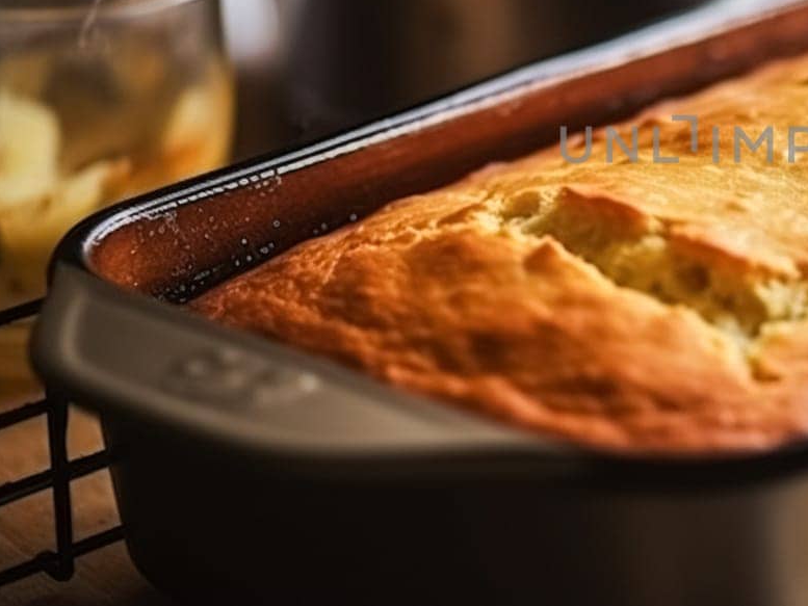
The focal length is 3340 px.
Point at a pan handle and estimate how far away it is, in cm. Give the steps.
Pixel: (232, 384)
Edges: (37, 328), (542, 444)
Apparent span = √((542 − 37)² + (444 − 328)²) = 518 px
Physical span ≈ 9.0 cm
Depth = focal length × physical span ÷ apparent span = 3340 × 9.0 ÷ 518 = 58.0 cm
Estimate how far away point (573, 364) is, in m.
0.617
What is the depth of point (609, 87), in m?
0.762
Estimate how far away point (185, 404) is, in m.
0.576
